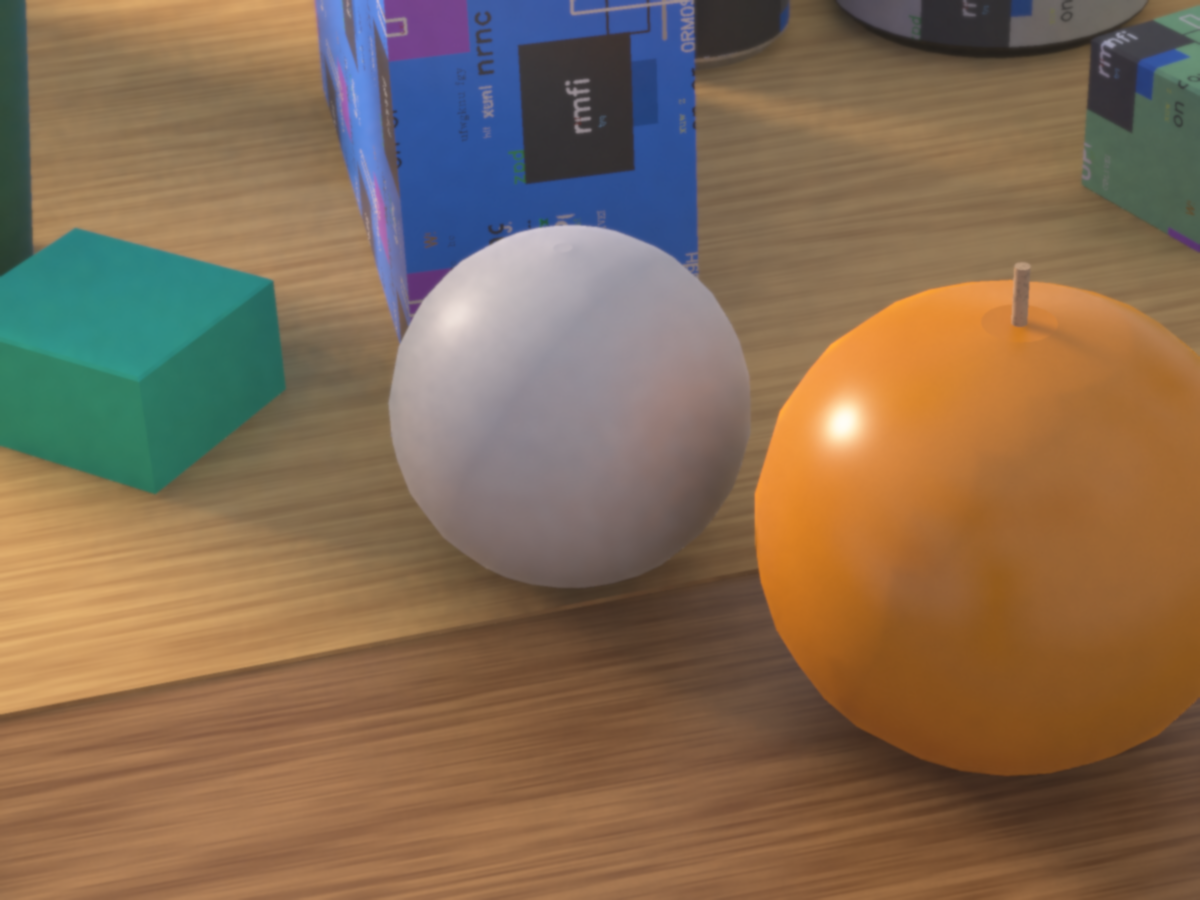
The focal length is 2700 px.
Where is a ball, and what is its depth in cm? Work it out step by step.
Position in the image: (570, 407)
Edge pixels: (569, 226), (569, 587)
Apparent span = 587 - 226 = 361 px
Real span ~ 6.4 cm
Distance = focal length * real span / apparent span = 2700 * 6.4 / 361 = 47.9 cm
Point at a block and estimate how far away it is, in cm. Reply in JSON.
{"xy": [131, 357], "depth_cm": 52.2}
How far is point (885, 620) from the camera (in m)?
0.41
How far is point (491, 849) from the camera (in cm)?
44.0
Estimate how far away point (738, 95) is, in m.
0.67
